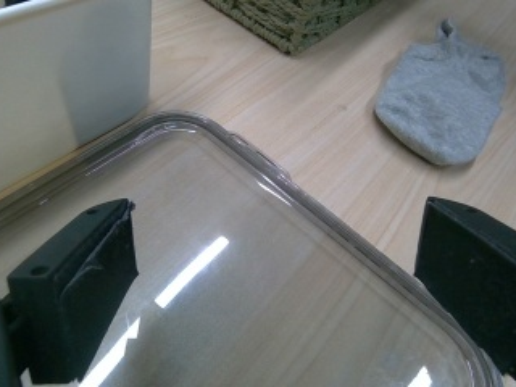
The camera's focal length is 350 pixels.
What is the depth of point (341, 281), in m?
0.16
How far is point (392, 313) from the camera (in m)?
0.15
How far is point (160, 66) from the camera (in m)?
0.21
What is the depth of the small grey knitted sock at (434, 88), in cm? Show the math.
True size ≈ 7.7 cm
Opposite edges: (399, 63), (491, 128)
Size in the image = √((491 − 399)² + (128 − 63)²) = 113 px
Distance from the camera = focal length × true size ÷ size in the image = 350 × 7.7 ÷ 113 = 23.8 cm
